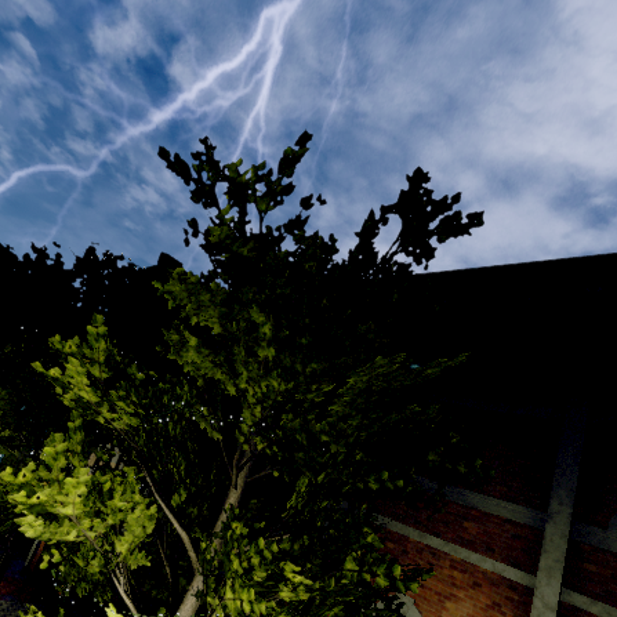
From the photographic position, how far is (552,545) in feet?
21.4

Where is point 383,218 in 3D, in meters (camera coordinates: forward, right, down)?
(4.28, 0.66, -0.82)

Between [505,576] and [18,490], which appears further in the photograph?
[505,576]

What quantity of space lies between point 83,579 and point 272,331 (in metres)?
3.64

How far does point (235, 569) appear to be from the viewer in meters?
4.01

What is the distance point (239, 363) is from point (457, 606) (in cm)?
542

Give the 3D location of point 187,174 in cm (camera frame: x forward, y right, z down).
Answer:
(397, -113, -120)

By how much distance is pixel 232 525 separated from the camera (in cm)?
456

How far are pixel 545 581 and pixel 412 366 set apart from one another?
4.48 metres

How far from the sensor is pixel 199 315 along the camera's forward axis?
4.88 meters

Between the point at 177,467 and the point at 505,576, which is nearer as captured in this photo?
the point at 177,467

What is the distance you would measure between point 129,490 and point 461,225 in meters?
5.11

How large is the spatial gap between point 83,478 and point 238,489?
7.18ft

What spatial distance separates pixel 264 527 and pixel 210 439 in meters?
2.19

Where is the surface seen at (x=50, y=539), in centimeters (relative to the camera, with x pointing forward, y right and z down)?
(429, -276, 247)

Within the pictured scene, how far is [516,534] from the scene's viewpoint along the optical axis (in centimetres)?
698

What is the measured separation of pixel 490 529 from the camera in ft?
23.7

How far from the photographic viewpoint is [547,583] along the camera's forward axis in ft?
20.8

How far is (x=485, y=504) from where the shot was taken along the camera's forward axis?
745cm

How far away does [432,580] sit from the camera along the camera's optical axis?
289 inches
